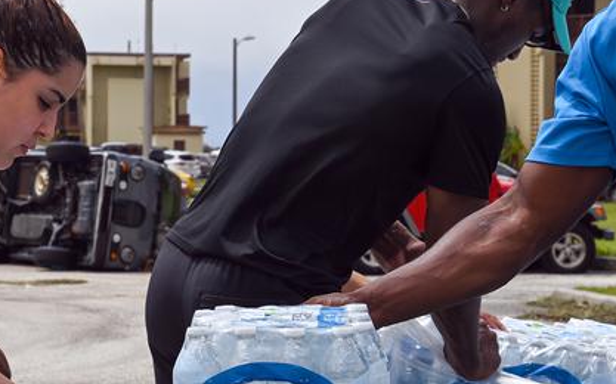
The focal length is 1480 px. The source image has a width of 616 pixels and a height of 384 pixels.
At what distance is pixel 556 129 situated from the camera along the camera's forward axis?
3238mm

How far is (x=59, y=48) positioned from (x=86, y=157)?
16.0m

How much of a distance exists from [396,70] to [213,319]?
86cm

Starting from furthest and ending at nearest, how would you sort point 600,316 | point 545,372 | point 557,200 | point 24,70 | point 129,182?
1. point 129,182
2. point 600,316
3. point 545,372
4. point 557,200
5. point 24,70

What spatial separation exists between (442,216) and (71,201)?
16.0 meters

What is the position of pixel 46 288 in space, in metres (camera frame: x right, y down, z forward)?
(-2.99, 1.11, 16.83)

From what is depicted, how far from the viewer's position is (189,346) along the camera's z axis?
9.21 feet

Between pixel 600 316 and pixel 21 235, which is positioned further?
pixel 21 235

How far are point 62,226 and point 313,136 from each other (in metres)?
16.0

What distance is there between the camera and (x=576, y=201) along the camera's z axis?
10.8 feet

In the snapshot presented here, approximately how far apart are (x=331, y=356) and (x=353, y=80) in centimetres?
87

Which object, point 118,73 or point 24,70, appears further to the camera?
point 118,73

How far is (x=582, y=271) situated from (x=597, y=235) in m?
0.53

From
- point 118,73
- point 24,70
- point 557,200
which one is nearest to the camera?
point 24,70

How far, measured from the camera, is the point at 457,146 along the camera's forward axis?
3.43 metres

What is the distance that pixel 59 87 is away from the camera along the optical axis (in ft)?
9.28

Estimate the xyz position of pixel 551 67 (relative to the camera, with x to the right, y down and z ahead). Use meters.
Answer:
(8.57, -4.38, 52.16)

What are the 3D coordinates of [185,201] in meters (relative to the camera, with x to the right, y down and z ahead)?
(-1.83, 0.14, 22.00)

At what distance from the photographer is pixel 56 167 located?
1866 cm

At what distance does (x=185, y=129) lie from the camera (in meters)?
77.3

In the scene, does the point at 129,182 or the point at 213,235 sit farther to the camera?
the point at 129,182

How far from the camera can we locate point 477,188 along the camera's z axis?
3447 mm

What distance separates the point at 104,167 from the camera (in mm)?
18210
